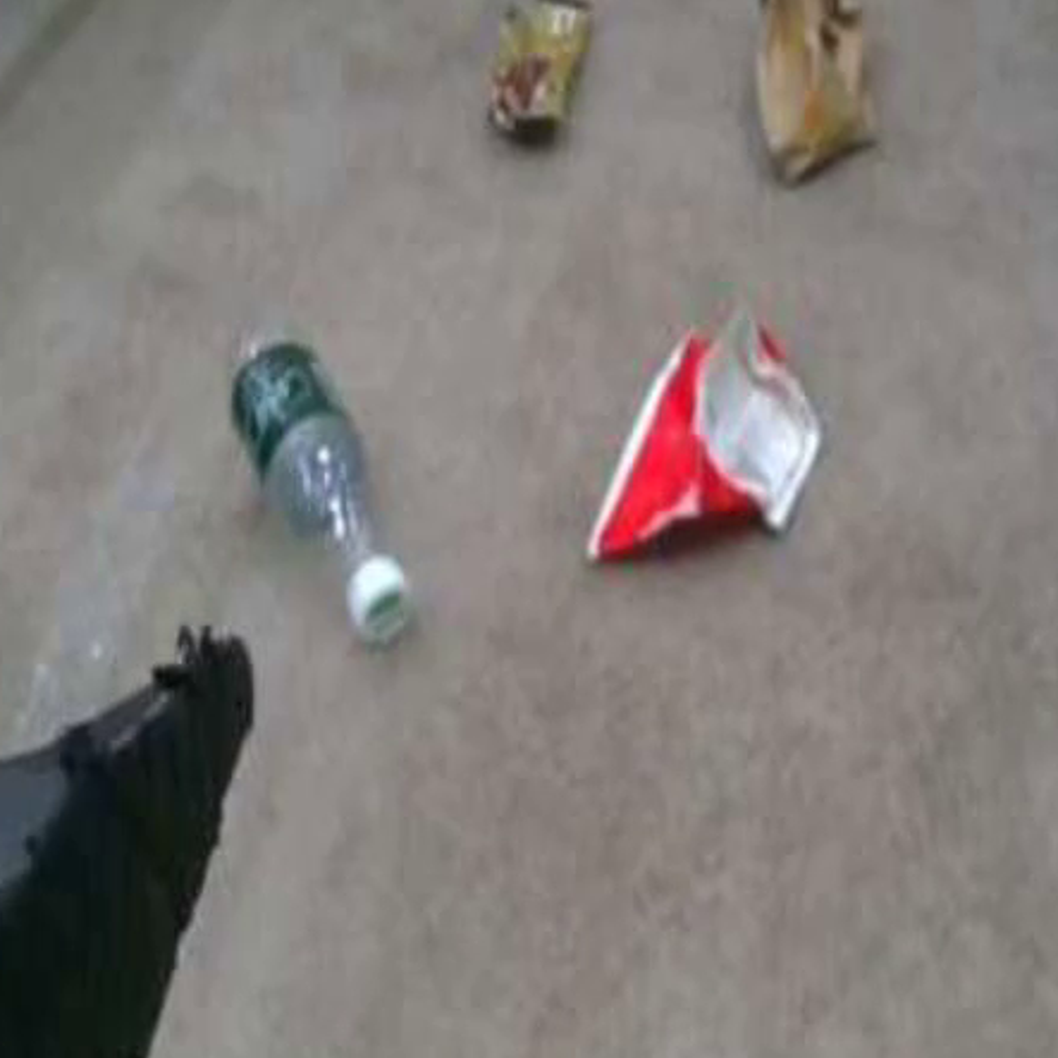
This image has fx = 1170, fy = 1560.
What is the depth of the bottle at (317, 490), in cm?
61.2
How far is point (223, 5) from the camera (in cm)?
115.3
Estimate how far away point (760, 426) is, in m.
0.649
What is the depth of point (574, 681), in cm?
58.7
